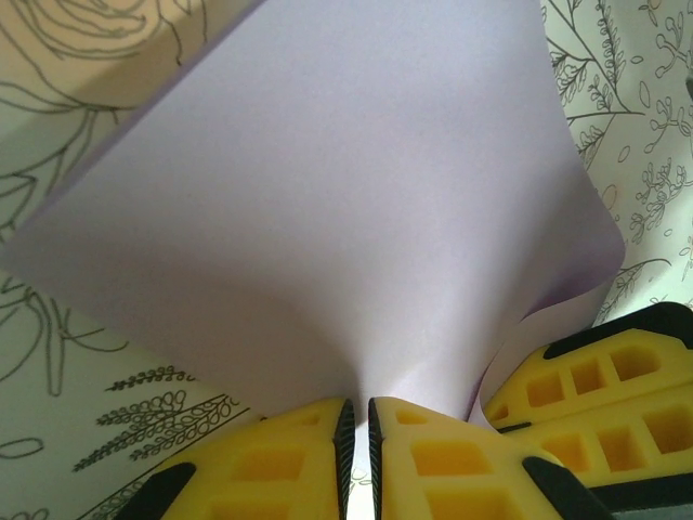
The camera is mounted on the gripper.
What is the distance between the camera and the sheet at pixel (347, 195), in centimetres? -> Approximately 7.7 centimetres
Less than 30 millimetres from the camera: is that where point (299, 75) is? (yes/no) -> No
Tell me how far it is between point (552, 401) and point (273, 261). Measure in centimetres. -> Approximately 9.6 centimetres
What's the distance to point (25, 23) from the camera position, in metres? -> Approximately 0.046 metres
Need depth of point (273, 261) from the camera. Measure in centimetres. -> Approximately 7.2 centimetres
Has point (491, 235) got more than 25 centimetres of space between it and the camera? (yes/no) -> No
